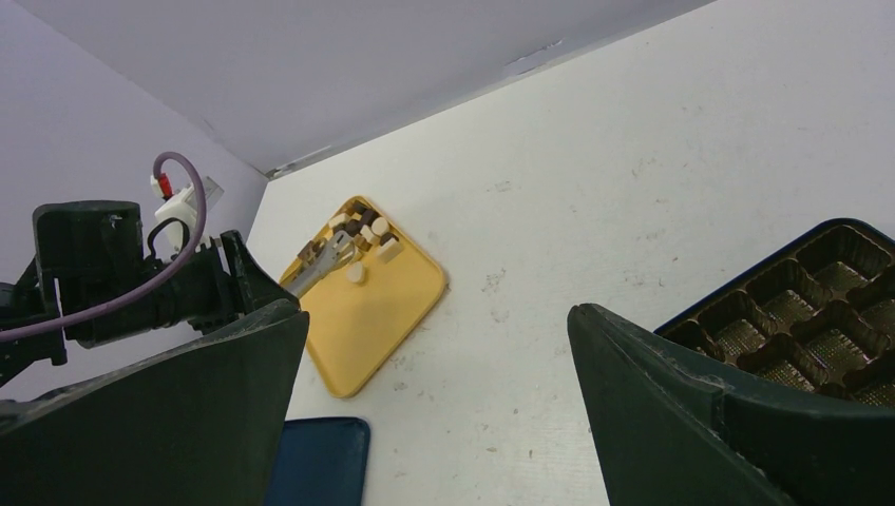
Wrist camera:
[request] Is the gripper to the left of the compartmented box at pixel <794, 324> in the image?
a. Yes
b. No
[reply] a. Yes
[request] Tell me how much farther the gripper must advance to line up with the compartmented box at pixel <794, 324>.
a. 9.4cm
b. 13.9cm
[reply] a. 9.4cm
